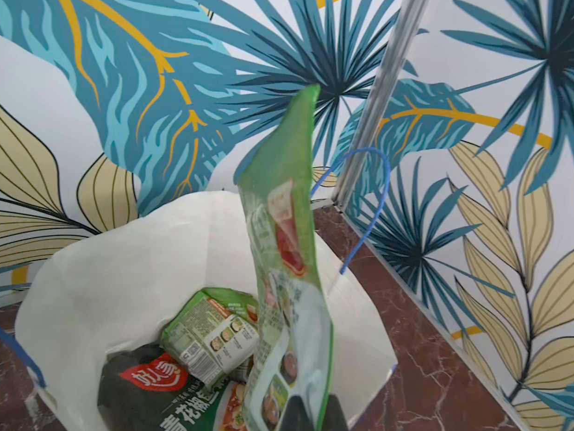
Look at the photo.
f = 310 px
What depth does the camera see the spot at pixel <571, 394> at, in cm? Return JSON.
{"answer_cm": 49.1}
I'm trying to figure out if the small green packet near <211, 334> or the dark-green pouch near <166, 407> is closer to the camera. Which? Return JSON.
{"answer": "dark-green pouch"}
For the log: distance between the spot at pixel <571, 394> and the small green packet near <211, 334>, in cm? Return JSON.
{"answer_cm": 62.2}
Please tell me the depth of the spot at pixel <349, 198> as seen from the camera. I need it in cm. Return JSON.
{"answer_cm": 86.6}
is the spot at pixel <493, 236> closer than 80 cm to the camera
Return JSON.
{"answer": true}
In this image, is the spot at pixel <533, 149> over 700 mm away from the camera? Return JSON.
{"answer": false}
